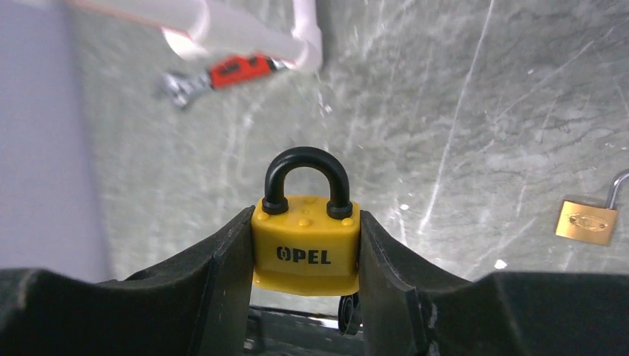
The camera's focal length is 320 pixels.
(1) Ignore everything else; how wide is the padlock at column 304, row 226?
Solution: About 4.2 cm
(2) What's the distance to the padlock at column 304, row 226 from the camera position?
Solution: About 12.4 cm
